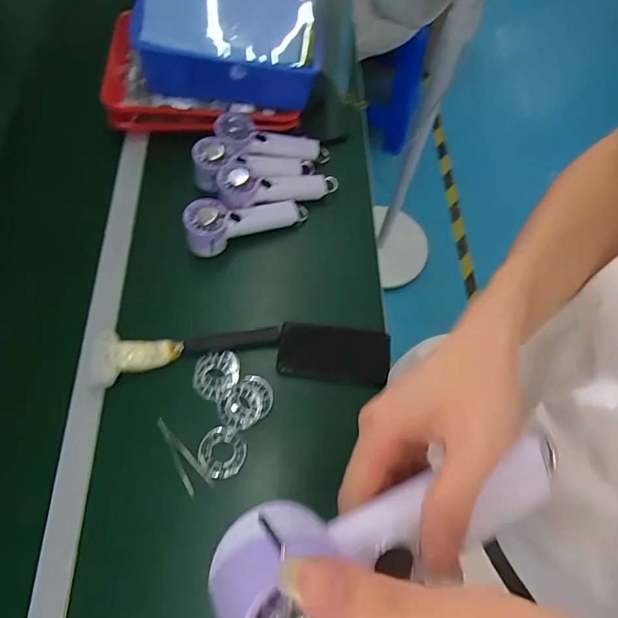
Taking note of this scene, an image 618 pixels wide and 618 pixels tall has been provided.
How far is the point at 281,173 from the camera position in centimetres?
72.5

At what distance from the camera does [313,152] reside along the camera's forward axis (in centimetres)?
77.1

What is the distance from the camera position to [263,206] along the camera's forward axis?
693 millimetres

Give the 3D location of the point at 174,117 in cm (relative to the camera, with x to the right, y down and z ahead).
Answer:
(-22.7, -32.4, 72.3)

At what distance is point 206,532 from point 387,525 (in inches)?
26.76

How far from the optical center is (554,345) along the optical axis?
1.089ft

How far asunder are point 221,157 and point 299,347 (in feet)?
1.11

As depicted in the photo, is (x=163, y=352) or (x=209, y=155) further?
(x=209, y=155)

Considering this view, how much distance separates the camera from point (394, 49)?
1480 mm

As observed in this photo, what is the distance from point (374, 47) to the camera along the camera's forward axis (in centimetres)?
143.2

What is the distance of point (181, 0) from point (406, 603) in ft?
2.98

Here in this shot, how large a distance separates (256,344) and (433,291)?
1.04m

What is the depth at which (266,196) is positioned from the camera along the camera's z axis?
2.268 ft

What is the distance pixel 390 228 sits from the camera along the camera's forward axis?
1.59 meters

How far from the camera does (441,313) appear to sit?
149.7 centimetres

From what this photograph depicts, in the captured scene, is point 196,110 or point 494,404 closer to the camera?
point 494,404

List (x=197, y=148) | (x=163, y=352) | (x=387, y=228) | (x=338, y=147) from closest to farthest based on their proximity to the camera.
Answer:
(x=163, y=352), (x=197, y=148), (x=338, y=147), (x=387, y=228)

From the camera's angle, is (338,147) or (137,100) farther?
(338,147)

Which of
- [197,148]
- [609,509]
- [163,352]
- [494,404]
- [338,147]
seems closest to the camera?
[494,404]

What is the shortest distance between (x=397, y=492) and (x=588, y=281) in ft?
0.71

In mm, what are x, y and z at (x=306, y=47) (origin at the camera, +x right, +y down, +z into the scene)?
(-4, -425, 696)

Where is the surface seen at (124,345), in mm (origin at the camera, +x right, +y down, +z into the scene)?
(-248, 50, 575)

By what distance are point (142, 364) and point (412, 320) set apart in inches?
42.24
